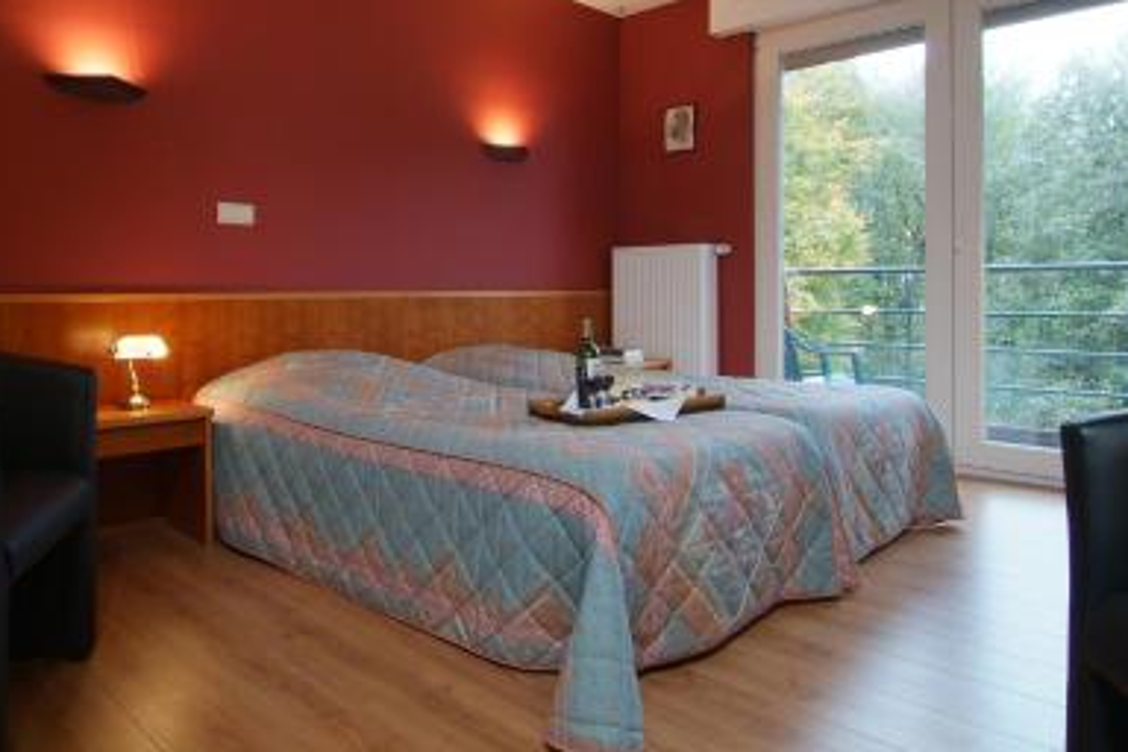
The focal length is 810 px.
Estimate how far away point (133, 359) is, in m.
2.795
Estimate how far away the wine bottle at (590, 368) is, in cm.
239.5
